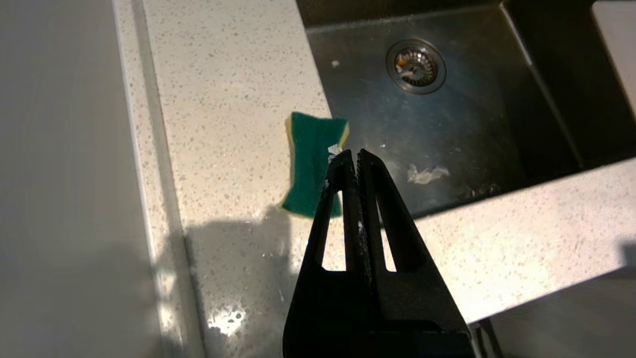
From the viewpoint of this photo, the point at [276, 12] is 36.7 centimetres away.
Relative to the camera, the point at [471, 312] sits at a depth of 30.3 centimetres.
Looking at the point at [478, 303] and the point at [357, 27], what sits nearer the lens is the point at [478, 303].
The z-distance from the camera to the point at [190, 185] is 30.3 centimetres.
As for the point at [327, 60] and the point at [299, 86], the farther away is the point at [327, 60].
